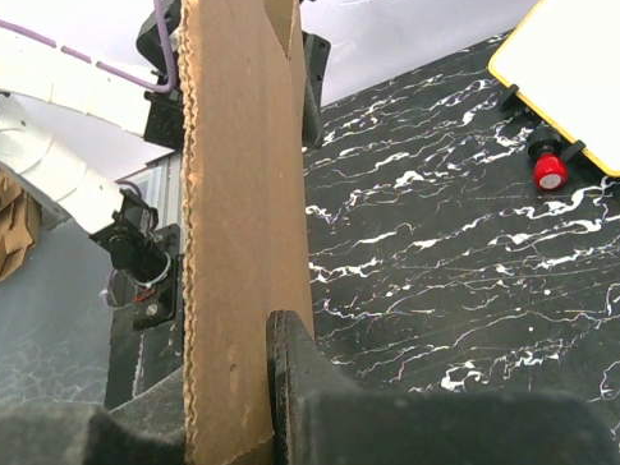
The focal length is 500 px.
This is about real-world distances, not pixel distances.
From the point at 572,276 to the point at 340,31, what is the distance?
555 millimetres

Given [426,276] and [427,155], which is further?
[427,155]

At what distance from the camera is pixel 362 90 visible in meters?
0.91

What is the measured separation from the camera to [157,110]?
1.771 feet

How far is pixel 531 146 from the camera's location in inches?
25.51

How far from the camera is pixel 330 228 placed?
72.2 centimetres

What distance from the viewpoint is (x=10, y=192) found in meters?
1.02

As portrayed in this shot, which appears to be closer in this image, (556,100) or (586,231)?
(586,231)

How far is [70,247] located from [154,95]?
524 millimetres

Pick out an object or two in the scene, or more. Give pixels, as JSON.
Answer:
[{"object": "sheet", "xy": [234, 144]}]

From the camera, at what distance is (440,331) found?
55.8 cm

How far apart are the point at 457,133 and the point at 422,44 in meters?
0.24

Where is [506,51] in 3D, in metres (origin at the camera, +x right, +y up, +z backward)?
(0.286, 0.263, -0.756)

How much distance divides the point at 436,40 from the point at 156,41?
567 mm

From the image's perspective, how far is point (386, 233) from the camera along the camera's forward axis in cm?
67.8

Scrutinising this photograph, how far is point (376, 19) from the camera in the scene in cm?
86.5

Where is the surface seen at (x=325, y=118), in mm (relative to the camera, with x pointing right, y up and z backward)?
(26, 200, -900)

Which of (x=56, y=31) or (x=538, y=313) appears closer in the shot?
(x=538, y=313)
